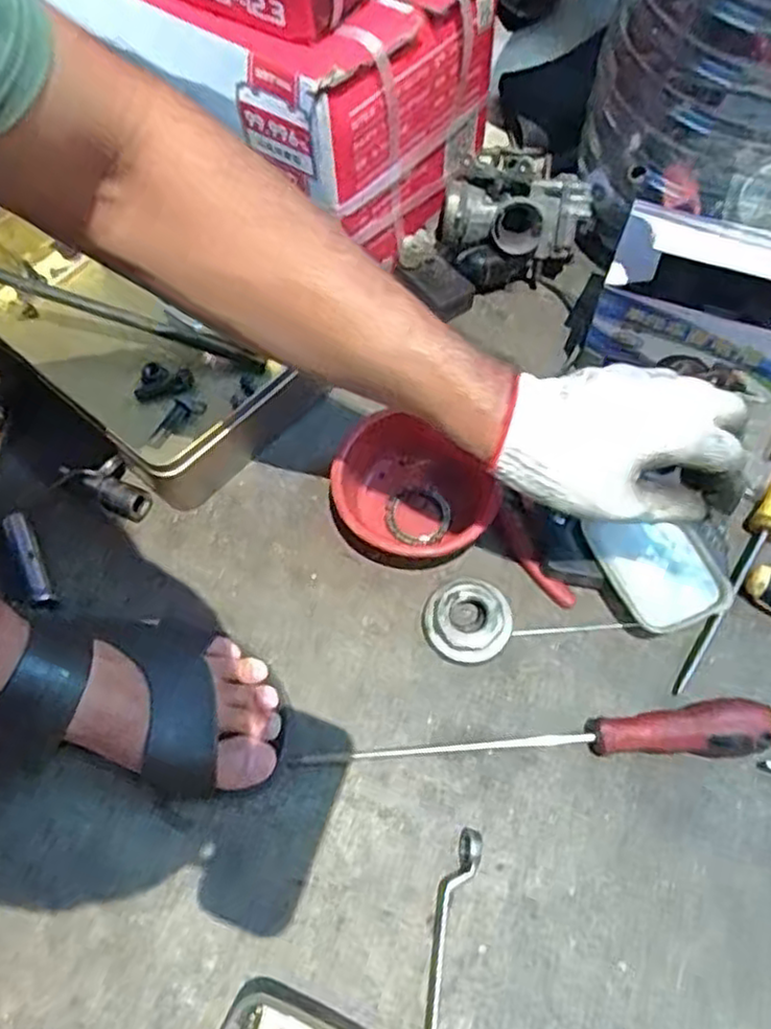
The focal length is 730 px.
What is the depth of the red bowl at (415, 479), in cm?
54.2
